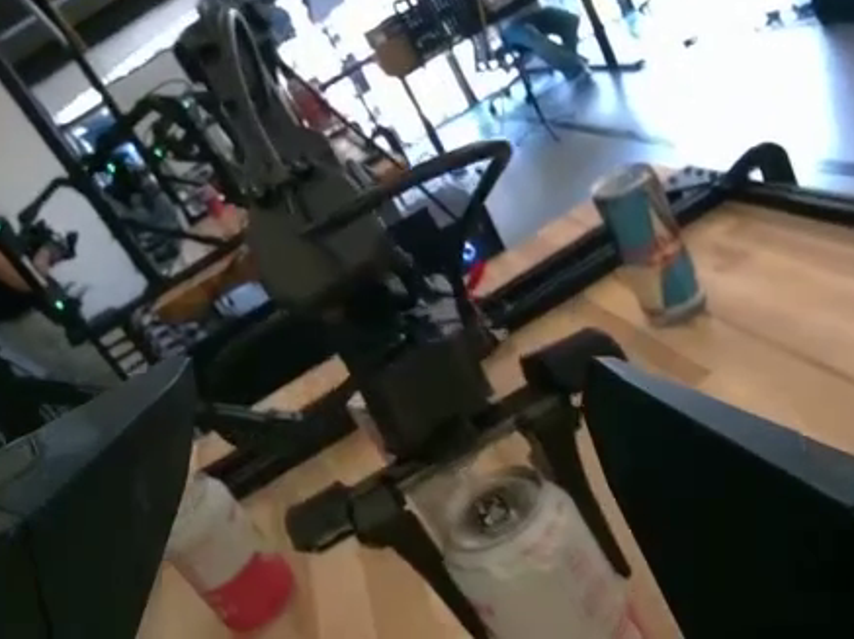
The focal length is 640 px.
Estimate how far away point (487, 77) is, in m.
4.17
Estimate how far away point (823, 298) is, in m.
0.48
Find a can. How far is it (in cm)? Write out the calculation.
Location: (630, 196)
Opposite edges: (619, 172), (679, 320)
Size in the image = sqrt((679 - 619)^2 + (320 - 172)^2) = 160 px
True size ≈ 13.7 cm
Depth = focal length * true size / size in the image = 640 * 13.7 / 160 = 54.8 cm
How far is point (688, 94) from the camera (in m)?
3.44
